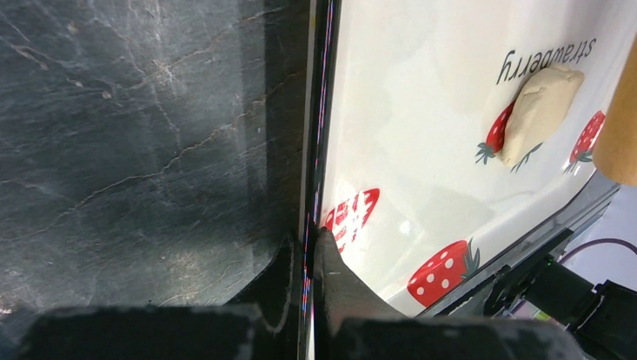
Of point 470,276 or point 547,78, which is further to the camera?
point 470,276

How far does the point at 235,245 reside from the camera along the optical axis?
133mm

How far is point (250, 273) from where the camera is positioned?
0.146 metres

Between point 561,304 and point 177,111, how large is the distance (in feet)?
1.653

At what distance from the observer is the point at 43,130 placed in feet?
0.261

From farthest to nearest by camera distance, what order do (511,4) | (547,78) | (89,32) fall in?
(547,78) > (511,4) > (89,32)

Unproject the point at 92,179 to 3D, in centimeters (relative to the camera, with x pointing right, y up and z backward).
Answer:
(-5.5, 0.0, -9.1)

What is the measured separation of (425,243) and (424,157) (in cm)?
7.3

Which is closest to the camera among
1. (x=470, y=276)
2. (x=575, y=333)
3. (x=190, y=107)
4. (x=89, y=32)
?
(x=89, y=32)

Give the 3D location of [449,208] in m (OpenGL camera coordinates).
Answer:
(0.080, -0.018, -0.230)

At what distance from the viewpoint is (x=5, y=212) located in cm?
8.3

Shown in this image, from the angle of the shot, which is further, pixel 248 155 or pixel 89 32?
pixel 248 155

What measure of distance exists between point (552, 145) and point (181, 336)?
32.2cm

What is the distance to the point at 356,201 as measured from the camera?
163 millimetres

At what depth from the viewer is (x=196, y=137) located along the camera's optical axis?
0.103m

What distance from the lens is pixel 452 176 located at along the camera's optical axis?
0.690 ft

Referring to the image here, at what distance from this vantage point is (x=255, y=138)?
116 millimetres

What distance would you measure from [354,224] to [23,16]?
0.133m

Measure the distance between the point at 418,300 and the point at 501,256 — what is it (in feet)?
0.457

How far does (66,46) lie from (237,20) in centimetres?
3.8

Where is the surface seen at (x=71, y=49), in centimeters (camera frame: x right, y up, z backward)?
(-5.0, 2.7, -7.6)

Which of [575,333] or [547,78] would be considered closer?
[547,78]

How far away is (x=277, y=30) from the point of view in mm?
103
